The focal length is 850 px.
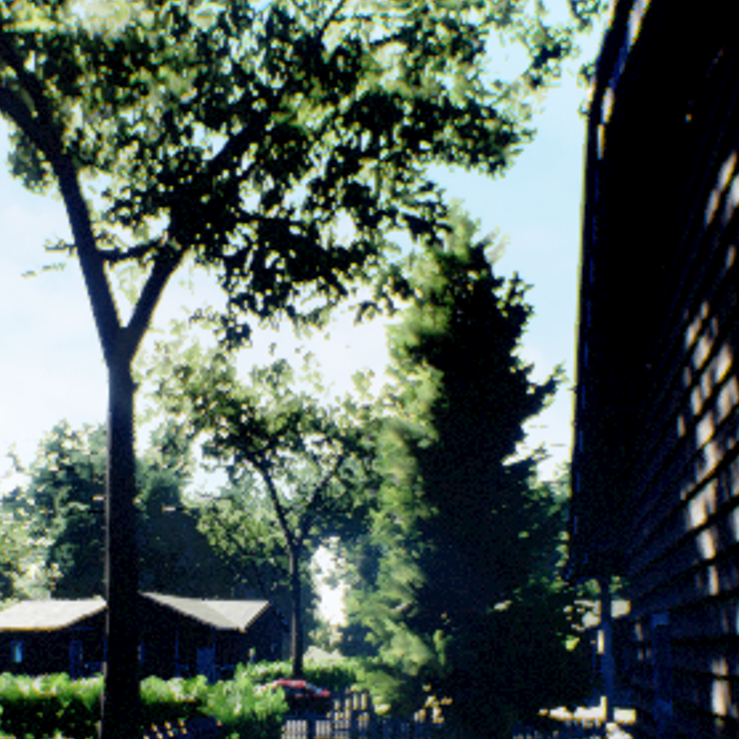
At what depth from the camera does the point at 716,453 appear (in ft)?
16.9

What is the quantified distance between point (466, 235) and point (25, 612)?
4991cm

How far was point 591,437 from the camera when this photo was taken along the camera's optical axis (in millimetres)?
8788

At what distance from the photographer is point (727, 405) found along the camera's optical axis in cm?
490

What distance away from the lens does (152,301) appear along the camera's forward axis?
15.7 metres

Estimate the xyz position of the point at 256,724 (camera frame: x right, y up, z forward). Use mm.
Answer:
(-3215, -10185, 22753)

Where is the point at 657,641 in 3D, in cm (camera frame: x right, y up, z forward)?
(255, -248, 765)

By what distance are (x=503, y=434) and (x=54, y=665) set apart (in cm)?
4549

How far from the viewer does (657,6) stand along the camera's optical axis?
398 centimetres

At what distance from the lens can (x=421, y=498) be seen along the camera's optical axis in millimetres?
24089

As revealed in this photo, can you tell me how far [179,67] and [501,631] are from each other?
15622 millimetres

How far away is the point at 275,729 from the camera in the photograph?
23.9 metres

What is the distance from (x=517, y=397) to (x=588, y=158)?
62.0 feet

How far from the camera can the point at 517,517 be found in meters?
24.5

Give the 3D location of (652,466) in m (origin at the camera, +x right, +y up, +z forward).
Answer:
(2.42, -0.92, 7.77)

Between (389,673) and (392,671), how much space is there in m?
0.12

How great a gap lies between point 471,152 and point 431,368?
12186mm

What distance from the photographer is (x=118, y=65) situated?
756 inches
